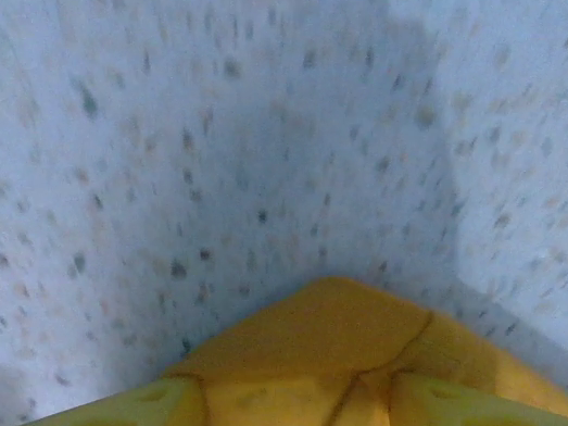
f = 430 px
* **the surface at x=499, y=351 to the surface at x=555, y=85 straight line:** 5.9cm
* **the surface at x=499, y=351 depth value:** 9.2cm
* **the surface at x=146, y=340 range from camera:** 9.0cm
* **range to the surface at x=567, y=8:** 9.0cm
* **point-to-point distance the surface at x=554, y=326–the surface at x=567, y=8:** 7.1cm
